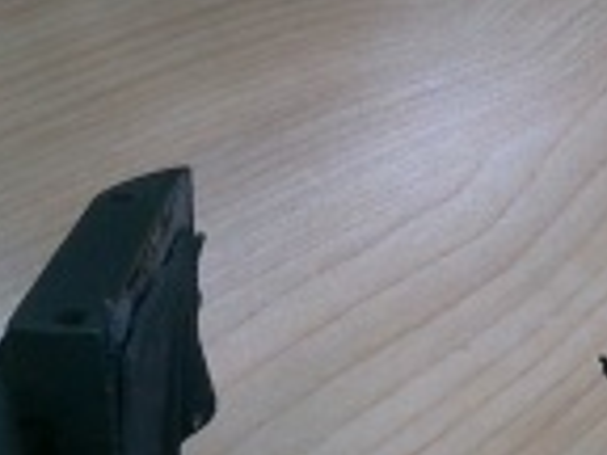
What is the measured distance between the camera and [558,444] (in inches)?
6.92

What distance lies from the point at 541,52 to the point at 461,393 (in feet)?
0.280

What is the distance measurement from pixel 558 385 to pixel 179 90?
0.096m

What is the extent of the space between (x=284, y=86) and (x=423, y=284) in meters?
0.050

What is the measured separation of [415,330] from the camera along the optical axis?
178 millimetres

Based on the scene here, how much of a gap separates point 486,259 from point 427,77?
0.043 meters

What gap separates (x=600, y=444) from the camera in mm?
178

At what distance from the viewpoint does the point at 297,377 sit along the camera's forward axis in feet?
0.551

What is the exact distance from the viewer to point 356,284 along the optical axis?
0.178 metres

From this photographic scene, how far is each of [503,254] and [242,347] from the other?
0.059 m

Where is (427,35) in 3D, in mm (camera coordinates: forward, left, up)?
(205, -28, 43)

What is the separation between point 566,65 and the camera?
0.212 meters

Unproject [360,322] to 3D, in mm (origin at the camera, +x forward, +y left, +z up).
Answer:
(175, -11, -18)

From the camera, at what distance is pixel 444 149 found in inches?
7.67

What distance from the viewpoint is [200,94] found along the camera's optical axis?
0.185 m

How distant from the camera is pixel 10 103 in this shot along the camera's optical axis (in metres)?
0.174

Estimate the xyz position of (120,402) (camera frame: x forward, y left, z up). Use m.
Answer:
(0.073, 0.015, -0.014)

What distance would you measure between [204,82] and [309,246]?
0.040m
